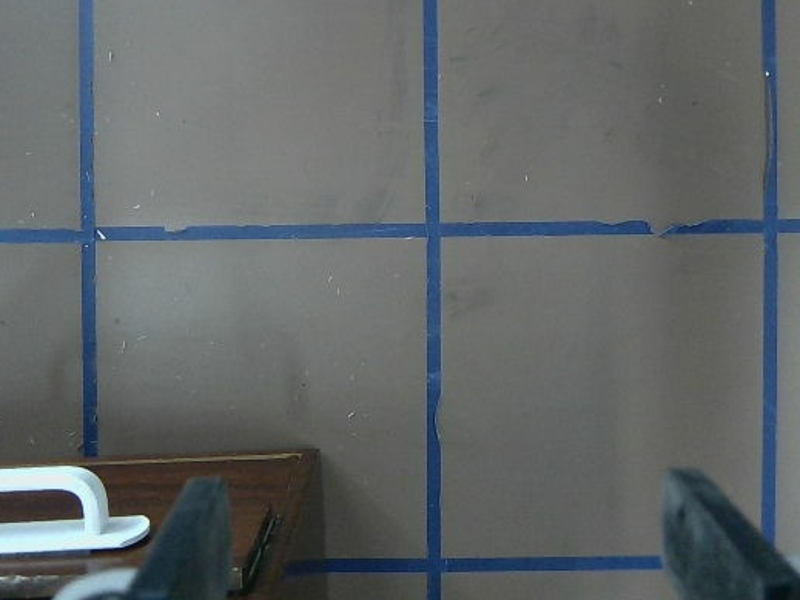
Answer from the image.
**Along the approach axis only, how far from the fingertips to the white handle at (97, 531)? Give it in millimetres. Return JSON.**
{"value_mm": 207}

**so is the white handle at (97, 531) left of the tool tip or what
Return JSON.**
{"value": true}

